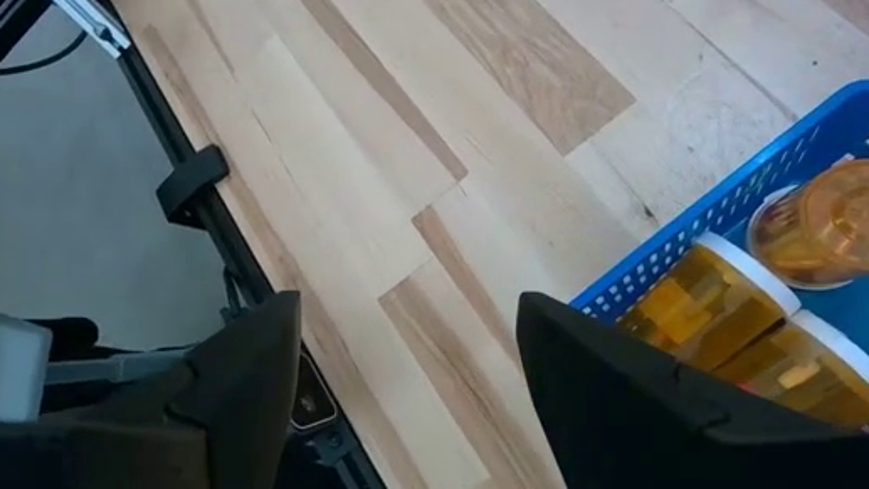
Q1. You're looking through the wrist camera. How would you move to aim straight at the blue slotted plastic basket located at (846, 131)? Measure in centimetres. Answer in a sentence.
A1. Translate 18.2 cm right and 1.4 cm up.

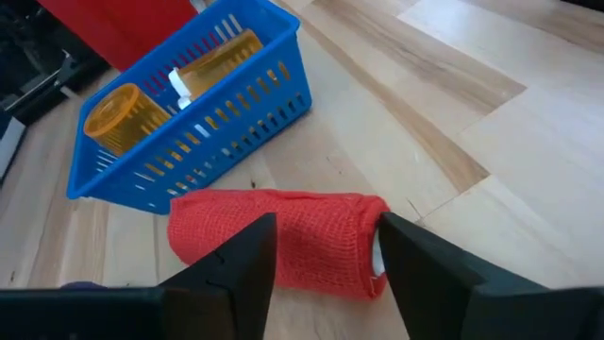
Q2. You're looking through the wrist camera. How would you move to aim straight at the red bandage roll located at (326, 221)? Measure in centimetres. Answer in a sentence.
A2. Translate 0.2 cm left and 0.1 cm up.

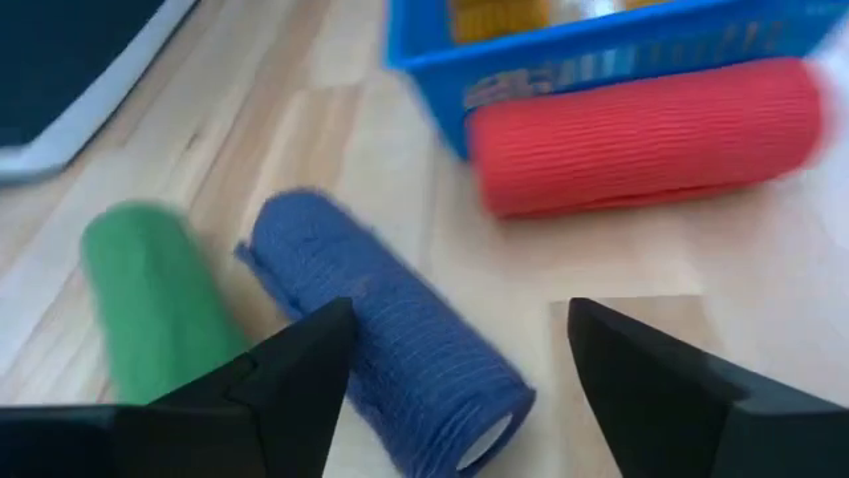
Q3. You're looking through the wrist camera. How would you move to aim straight at the red bandage roll located at (682, 137)? Measure in centimetres. Answer in a sentence.
A3. Translate 6.7 cm right and 4.1 cm up.

